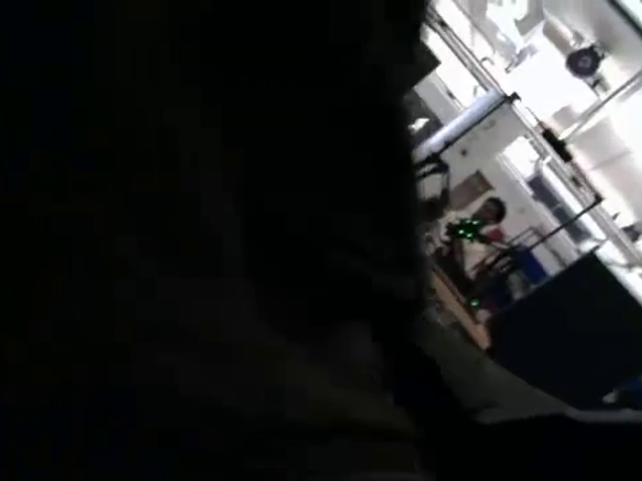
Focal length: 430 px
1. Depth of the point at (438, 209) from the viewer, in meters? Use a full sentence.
The distance from the camera to the point at (438, 209) is 2.8 meters.
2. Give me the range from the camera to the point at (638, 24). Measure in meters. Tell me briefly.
The point at (638, 24) sits 2.0 meters from the camera.
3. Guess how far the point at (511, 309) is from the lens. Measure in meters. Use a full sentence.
The z-distance from the camera to the point at (511, 309) is 3.3 meters.
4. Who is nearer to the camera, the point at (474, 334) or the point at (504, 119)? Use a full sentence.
Of the point at (504, 119) and the point at (474, 334), the one nearer the lens is the point at (474, 334).
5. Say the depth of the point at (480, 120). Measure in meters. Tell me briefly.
The depth of the point at (480, 120) is 4.1 meters.
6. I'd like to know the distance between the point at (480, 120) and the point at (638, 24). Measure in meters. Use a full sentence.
In the real scene, the point at (480, 120) and the point at (638, 24) are separated by 2.1 meters, point to point.
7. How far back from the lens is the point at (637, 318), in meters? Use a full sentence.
Measured from the camera, the point at (637, 318) is 3.0 meters away.
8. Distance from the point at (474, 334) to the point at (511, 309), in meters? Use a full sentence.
As the crow flies, the point at (511, 309) to the point at (474, 334) is 1.3 meters.
